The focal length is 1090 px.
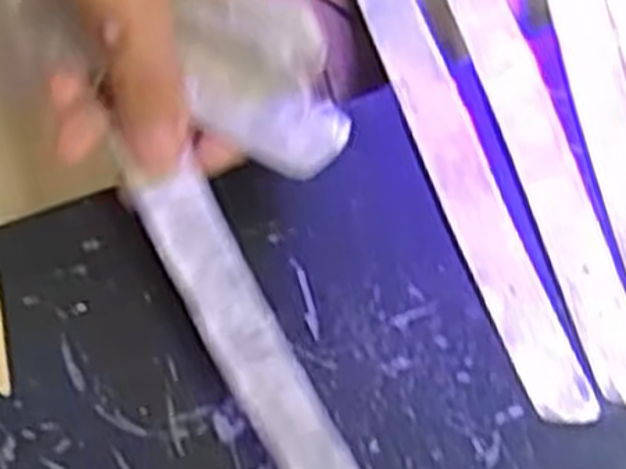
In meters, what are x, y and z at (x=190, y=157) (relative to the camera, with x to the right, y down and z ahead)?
(-0.034, -0.022, 0.317)

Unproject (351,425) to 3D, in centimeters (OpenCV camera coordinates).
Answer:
(1.2, 5.9, 33.9)

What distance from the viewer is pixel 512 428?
13.13 inches

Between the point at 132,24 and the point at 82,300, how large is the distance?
10.8 centimetres

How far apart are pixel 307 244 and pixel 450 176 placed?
51 mm

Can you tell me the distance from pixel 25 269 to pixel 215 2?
11.9 centimetres

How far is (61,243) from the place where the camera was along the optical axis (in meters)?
0.364

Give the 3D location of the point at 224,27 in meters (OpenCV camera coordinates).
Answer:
(-0.024, -0.057, 0.301)

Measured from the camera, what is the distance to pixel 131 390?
351 mm

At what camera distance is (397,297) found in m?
0.345

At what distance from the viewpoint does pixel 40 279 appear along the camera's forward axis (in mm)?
363

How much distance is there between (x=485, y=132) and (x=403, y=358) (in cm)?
7.7

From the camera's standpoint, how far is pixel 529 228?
13.35 inches

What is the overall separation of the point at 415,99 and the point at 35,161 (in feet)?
0.582

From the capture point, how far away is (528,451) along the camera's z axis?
33.2 centimetres

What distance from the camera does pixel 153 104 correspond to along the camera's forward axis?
29.9 cm

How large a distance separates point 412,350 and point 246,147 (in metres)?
0.085

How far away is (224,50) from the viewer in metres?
0.303
